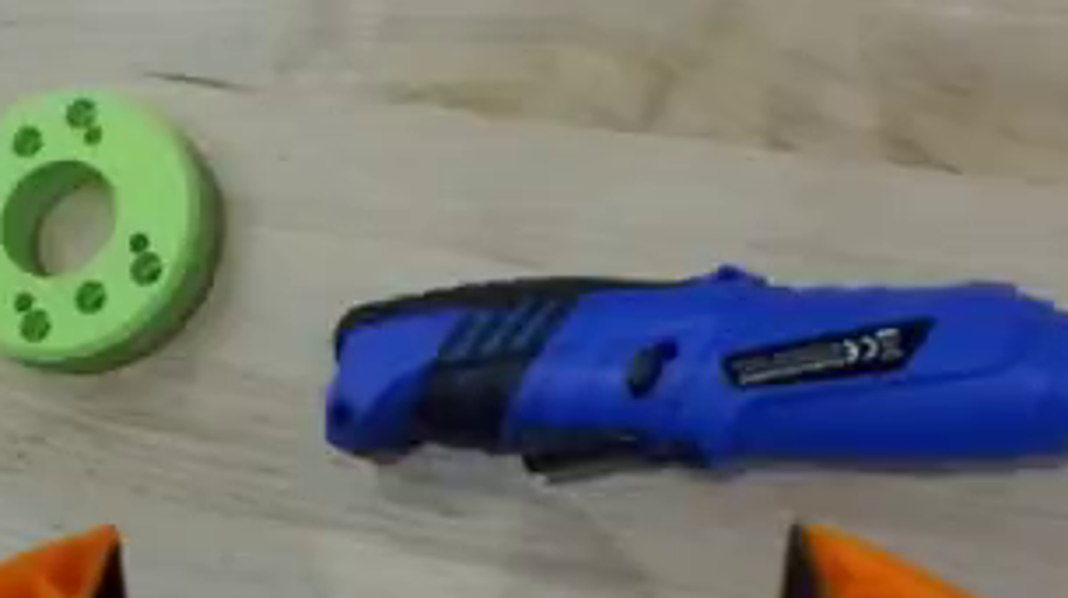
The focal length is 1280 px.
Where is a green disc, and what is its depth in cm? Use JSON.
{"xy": [78, 225], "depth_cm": 40.9}
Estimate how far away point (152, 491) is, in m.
0.391
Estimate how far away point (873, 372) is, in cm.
31.6
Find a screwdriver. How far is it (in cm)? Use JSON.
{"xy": [744, 368], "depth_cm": 32.0}
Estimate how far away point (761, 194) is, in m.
0.371
